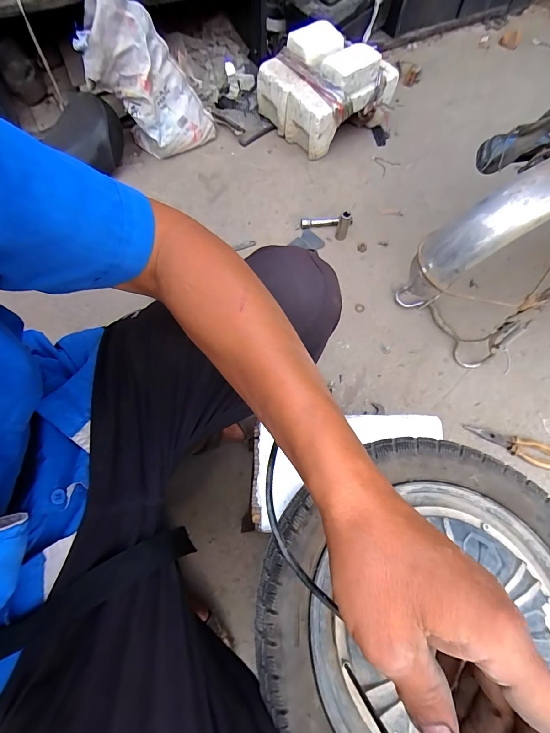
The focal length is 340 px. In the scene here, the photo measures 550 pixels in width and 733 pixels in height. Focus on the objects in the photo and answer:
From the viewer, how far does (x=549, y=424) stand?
2.307 feet

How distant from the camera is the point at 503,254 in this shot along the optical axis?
2.643 ft

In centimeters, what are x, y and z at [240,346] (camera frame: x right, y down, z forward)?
(-2.4, -1.4, 23.1)

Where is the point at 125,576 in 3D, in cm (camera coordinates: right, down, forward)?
(-15.1, 21.0, 34.0)

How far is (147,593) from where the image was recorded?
339 mm

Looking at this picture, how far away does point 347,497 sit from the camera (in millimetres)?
181

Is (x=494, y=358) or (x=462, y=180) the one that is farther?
(x=462, y=180)

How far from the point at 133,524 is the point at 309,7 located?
5.171ft

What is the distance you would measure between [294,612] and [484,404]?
59.8cm

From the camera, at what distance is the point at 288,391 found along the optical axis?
0.691ft

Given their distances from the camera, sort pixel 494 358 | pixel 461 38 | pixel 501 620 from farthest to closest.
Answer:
pixel 461 38, pixel 494 358, pixel 501 620

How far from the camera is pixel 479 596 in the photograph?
15.4 cm

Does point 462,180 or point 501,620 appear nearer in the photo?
point 501,620

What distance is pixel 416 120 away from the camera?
103.0 cm

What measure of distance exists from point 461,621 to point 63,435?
0.356 m

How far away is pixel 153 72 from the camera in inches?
33.62

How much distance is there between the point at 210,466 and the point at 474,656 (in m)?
0.564

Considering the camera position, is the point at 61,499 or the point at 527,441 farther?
the point at 527,441

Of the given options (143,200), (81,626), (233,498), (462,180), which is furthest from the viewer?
(462,180)

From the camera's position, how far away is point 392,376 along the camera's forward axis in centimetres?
74.5

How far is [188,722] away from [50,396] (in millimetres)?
317

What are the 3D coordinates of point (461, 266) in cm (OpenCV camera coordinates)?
(26.6, -14.4, 48.5)

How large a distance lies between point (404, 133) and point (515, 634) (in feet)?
4.084
